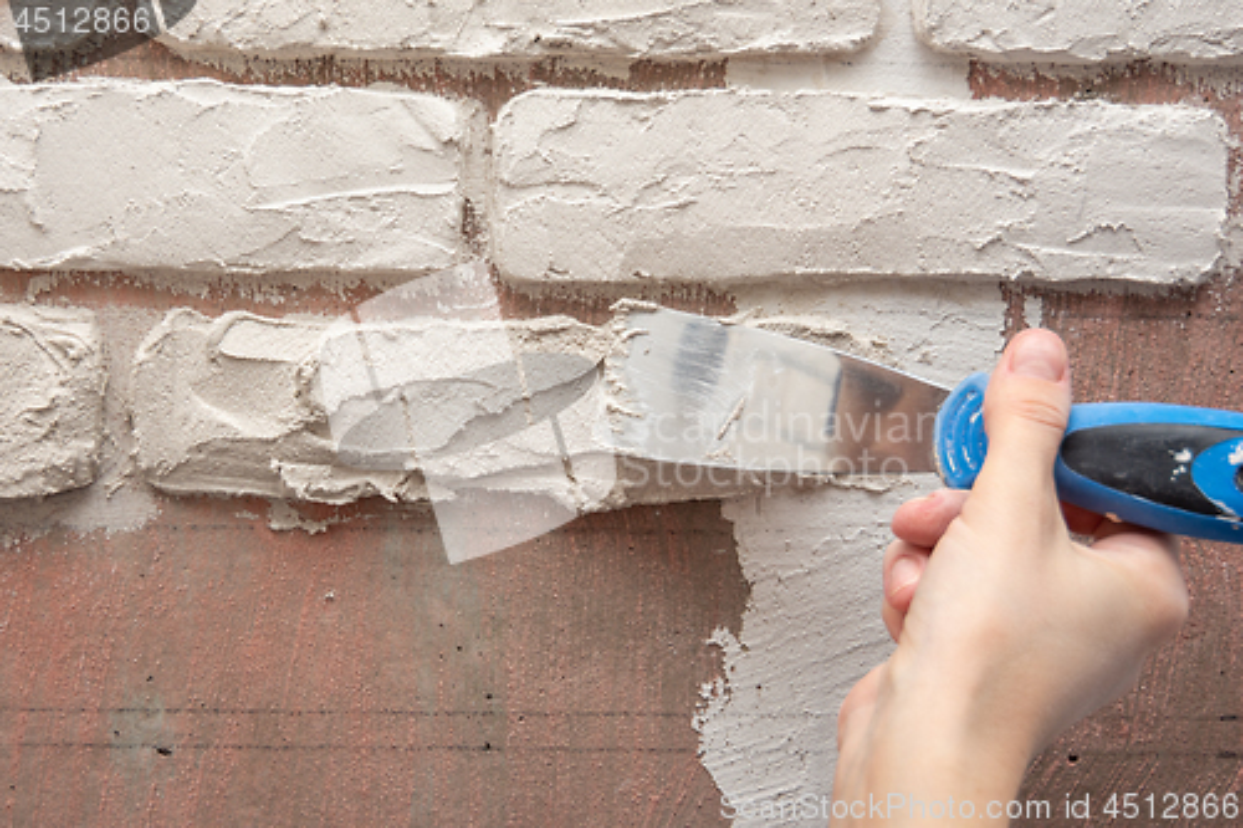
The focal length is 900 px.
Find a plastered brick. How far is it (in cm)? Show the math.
Location: (851, 190)
Endpoints: (498, 185), (1224, 190)
Span in pixels = sqrt((1224 - 498)^2 + (190 - 185)^2) = 726 px
Actual span: about 22.9 cm
Depth = focal length * actual span / span in pixels = 900 * 22.9 / 726 = 28.4 cm
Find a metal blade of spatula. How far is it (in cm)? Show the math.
Location: (764, 401)
Endpoints: (610, 374), (933, 431)
Span in pixels = sqrt((933 - 610)^2 + (431 - 374)^2) = 328 px
Actual span: about 10.2 cm
Depth = focal length * actual span / span in pixels = 900 * 10.2 / 328 = 28.0 cm
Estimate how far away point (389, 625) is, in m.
0.302
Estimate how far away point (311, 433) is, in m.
0.288
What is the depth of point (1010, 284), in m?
0.298
